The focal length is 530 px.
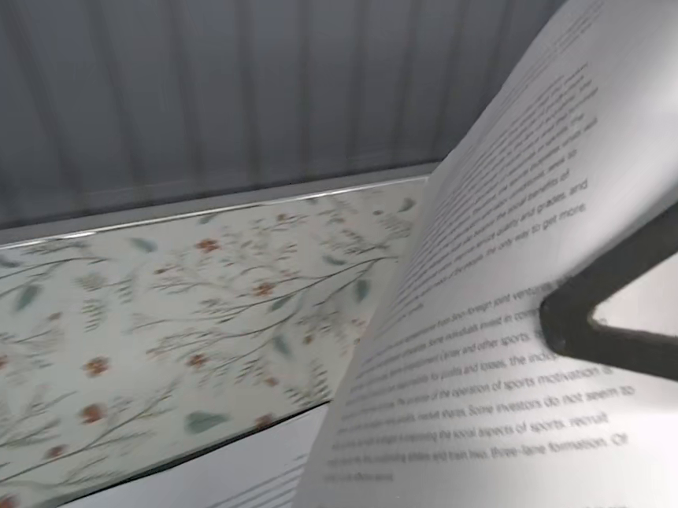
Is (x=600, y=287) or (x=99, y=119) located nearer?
(x=600, y=287)

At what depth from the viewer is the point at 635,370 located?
13.2 cm

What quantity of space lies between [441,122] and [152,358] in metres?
0.417

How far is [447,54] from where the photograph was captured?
1.989 ft

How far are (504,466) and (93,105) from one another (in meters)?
0.494

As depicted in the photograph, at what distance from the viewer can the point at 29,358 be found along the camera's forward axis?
1.533 feet

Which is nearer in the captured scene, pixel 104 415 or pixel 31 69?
pixel 104 415

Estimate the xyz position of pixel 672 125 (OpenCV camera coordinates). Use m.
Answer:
(0.095, -0.035, 0.140)

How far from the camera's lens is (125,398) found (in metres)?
0.445

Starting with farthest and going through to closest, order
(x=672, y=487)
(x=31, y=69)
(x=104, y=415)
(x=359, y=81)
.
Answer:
(x=359, y=81) → (x=31, y=69) → (x=104, y=415) → (x=672, y=487)

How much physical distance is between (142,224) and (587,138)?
0.489 meters

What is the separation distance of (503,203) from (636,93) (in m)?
0.054

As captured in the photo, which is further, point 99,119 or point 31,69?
point 99,119

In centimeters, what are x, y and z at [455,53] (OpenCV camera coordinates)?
(13.7, -21.0, 60.9)

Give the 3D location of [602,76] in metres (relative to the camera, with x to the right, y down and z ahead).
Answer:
(0.087, -0.054, 0.166)

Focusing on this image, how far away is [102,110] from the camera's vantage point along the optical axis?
540mm

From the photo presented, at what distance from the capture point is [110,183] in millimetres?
592

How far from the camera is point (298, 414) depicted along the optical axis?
1.440 ft

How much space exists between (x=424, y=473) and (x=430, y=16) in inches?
19.55

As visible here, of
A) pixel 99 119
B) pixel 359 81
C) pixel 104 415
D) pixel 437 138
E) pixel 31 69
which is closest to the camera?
pixel 104 415

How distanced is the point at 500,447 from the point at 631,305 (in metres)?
0.060

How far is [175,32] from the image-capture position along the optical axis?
512 millimetres

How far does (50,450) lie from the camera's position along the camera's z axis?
16.41 inches
